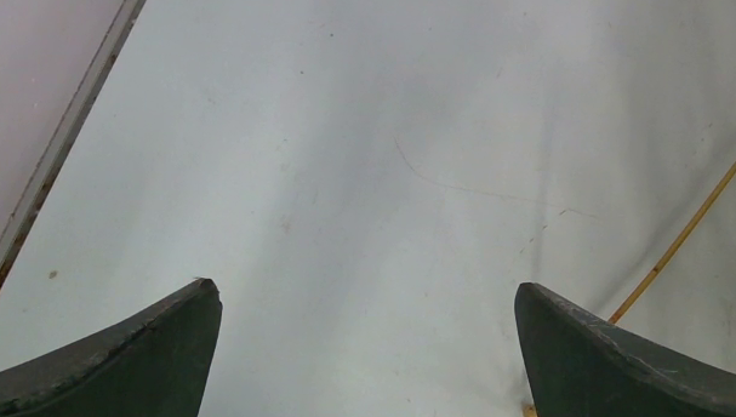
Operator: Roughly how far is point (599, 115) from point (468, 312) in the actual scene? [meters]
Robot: About 0.198 m, straight-line.
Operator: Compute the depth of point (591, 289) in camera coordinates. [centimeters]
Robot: Close to 37.4 cm.
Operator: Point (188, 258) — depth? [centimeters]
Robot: Somewhere near 36.3 cm.
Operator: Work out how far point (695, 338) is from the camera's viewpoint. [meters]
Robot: It's about 0.366 m away.
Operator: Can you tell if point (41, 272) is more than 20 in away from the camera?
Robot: no
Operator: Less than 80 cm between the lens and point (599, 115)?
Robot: yes
